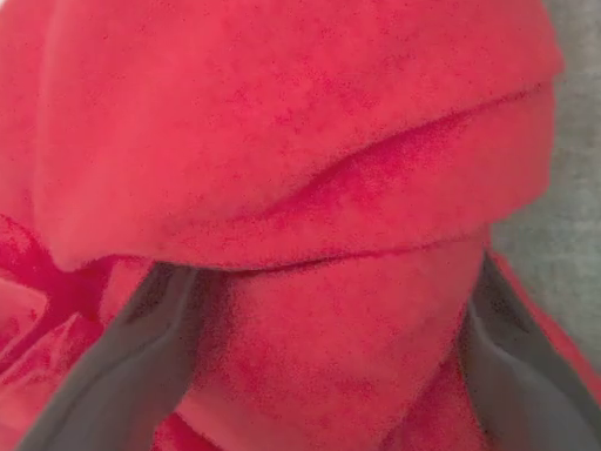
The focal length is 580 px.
Estimate the true distance between point (529, 235) and point (559, 368). Tell me briefly. -> Just about 1.1 inches.
camera to point (529, 235) distance pls
Tell me briefly. -> Its depth is about 3.9 inches.
Tell me the distance from the camera to point (492, 384). Tell me briefly. -> 3.2 inches, roughly.
I'd like to know the distance between point (588, 335) and point (8, 181). Tell me briefly. -> approx 5.0 inches
Which is closer to the camera if you compare point (8, 181) and point (559, 368)? Tell me briefly. -> The nearer one is point (559, 368).
From where this photo was taken, how far away is point (588, 335)? Tell me briefly. -> 3.8 inches.
Find the real distance, not the image one, between point (492, 384) and point (534, 24). Tell me briefly. -> Best guess: 2.0 inches.
I'd like the distance from the camera to point (534, 24). Tell me briefly. -> Close to 3.2 inches.
